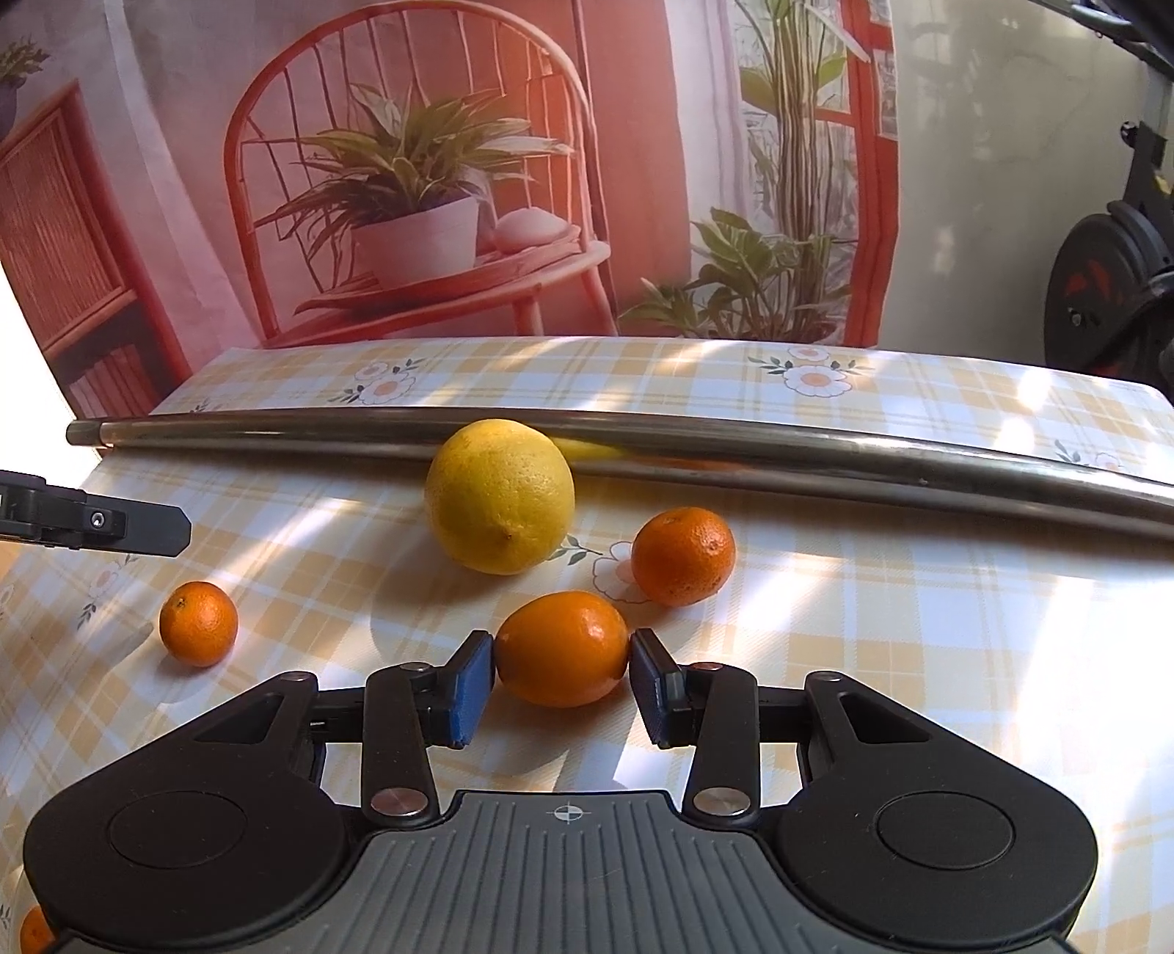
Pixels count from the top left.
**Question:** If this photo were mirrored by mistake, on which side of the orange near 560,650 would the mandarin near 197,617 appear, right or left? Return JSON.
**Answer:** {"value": "right"}

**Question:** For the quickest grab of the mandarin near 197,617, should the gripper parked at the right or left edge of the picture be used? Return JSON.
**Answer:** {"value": "left"}

